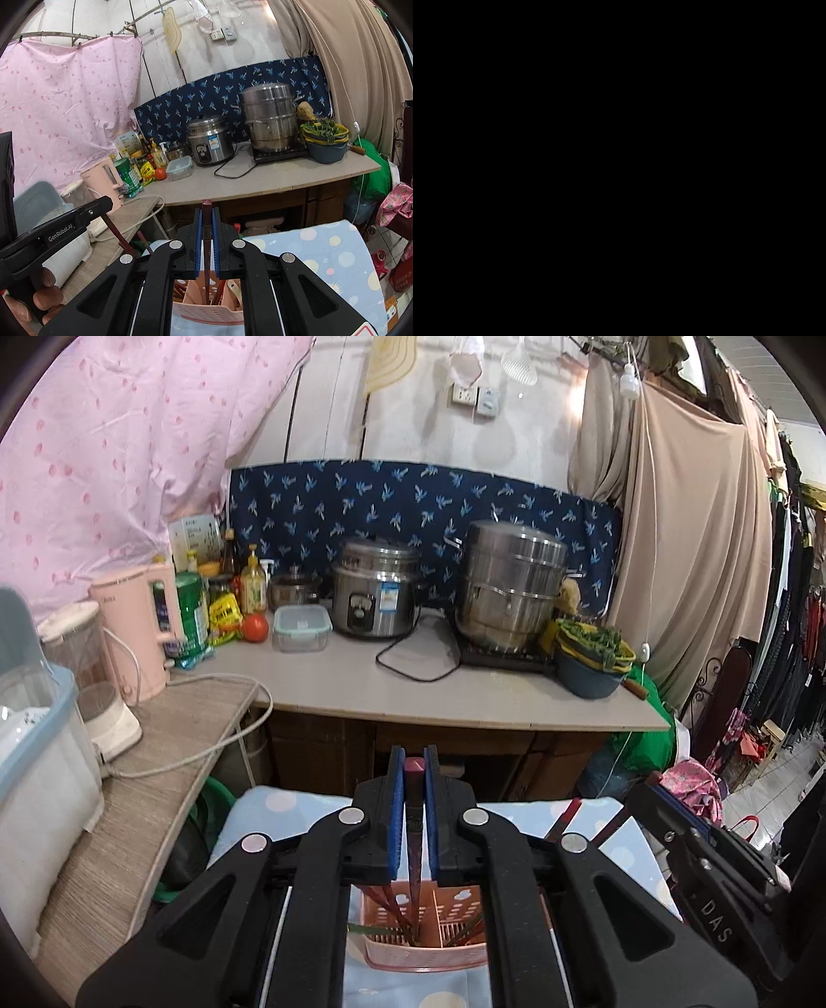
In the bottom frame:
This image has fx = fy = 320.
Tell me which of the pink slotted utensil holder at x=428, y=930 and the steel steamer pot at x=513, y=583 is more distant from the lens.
Probably the steel steamer pot.
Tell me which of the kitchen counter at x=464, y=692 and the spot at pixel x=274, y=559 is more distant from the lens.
Probably the spot at pixel x=274, y=559.
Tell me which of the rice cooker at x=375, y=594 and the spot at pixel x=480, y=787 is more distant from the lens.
Probably the spot at pixel x=480, y=787.
